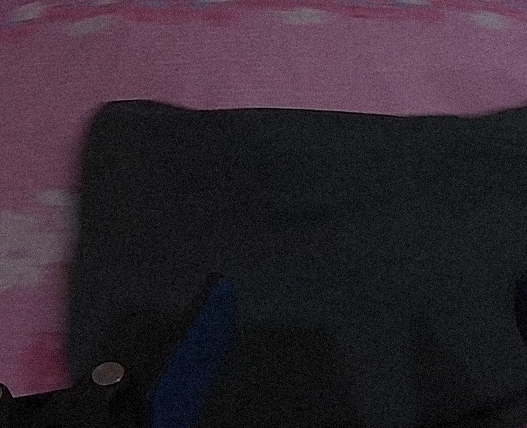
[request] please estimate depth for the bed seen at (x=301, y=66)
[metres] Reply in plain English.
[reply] The camera sees the bed seen at (x=301, y=66) at a depth of 0.327 metres.
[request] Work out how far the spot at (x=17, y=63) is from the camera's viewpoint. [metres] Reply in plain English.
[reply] The spot at (x=17, y=63) sits 0.330 metres from the camera.
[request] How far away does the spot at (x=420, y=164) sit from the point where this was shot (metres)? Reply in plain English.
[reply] Seen from the camera, the spot at (x=420, y=164) lies at a depth of 0.236 metres.
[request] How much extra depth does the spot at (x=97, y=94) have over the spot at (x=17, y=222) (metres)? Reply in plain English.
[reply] The front-to-back separation from the spot at (x=17, y=222) back to the spot at (x=97, y=94) is 0.064 metres.
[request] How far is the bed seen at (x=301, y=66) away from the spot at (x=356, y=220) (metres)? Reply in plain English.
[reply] The Euclidean distance from the bed seen at (x=301, y=66) to the spot at (x=356, y=220) measures 0.157 metres.
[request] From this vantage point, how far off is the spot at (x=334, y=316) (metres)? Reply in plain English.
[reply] The camera sees the spot at (x=334, y=316) at a depth of 0.194 metres.
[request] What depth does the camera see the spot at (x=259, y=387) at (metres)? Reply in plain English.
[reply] The distance between the lens and the spot at (x=259, y=387) is 0.176 metres.
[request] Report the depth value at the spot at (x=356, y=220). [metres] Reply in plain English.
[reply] Relative to the camera, the spot at (x=356, y=220) sits at a depth of 0.220 metres.
